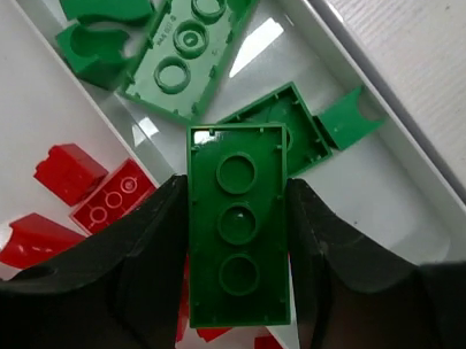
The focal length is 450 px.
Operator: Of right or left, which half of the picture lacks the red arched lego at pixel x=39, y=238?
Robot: right
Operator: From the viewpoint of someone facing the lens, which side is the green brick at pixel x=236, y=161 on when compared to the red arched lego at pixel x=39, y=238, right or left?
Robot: left
